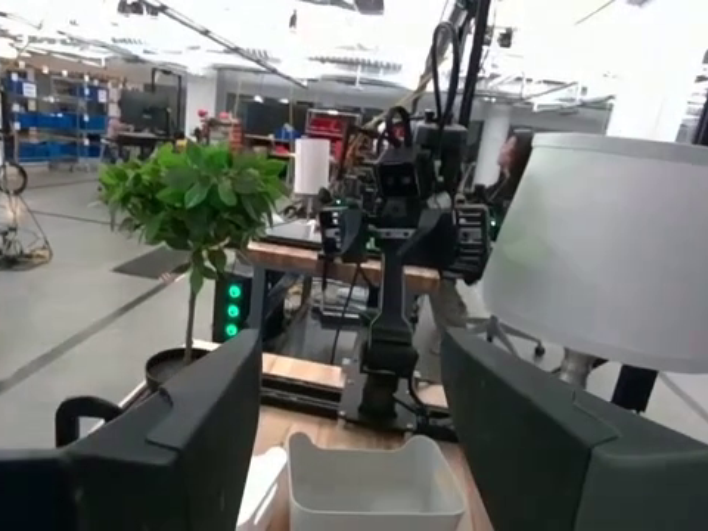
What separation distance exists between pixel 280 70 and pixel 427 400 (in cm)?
514.7

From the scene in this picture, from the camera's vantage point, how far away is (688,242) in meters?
0.46

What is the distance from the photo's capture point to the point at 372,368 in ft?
2.54

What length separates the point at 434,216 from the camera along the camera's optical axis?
53.3 centimetres

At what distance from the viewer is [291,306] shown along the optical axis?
10.237 feet

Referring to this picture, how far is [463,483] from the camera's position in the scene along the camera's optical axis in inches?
27.32

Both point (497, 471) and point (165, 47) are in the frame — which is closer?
point (497, 471)

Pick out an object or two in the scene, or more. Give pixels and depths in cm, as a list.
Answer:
- white basket (373, 480): 63.5 cm

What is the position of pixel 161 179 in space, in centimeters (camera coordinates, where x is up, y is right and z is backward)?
(10.7, -24.0, -57.6)

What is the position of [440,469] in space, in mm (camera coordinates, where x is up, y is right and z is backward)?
(-256, 106, -604)

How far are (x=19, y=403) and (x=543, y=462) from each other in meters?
2.63

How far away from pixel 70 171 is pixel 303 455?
20.804 ft

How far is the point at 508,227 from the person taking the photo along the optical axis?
568mm

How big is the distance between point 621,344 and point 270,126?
5.39 m

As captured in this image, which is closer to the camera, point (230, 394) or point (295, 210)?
point (230, 394)

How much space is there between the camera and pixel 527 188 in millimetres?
556

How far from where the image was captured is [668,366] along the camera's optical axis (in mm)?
471

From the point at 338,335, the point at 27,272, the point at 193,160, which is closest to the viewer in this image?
the point at 193,160
